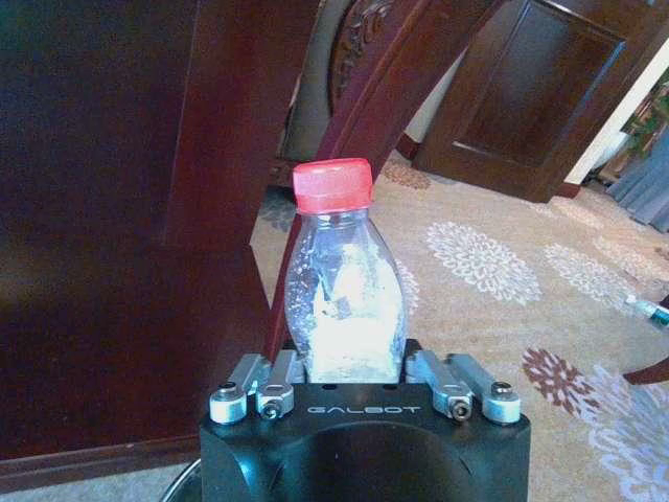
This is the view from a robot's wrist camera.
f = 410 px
[request] depth from camera for the spot at (504, 357)
Use mm. Leave out the unit.
[reply] 1050
[request] depth from camera for the spot at (571, 128)
Use mm. Leave out the unit.
[reply] 1972
[request] depth from camera for the spot at (104, 30)
Use mm. Leave out the unit.
[reply] 566
[request] depth from camera for the spot at (455, 88)
Use mm. Leave out the unit.
[reply] 1791
[request] depth from camera for the spot at (567, 78)
Use mm. Leave out the unit.
[reply] 1813
[request] depth from camera for the spot at (543, 449)
Use mm. Leave out the unit.
[reply] 846
[request] Distance of the spot at (543, 449) relative to the spot at (567, 78), in mm? Leave out the unit.
[reply] 1652
[request] How far away does the spot at (67, 287) sit from the point where this was shot, in mm? Leave out the unit.
[reply] 660
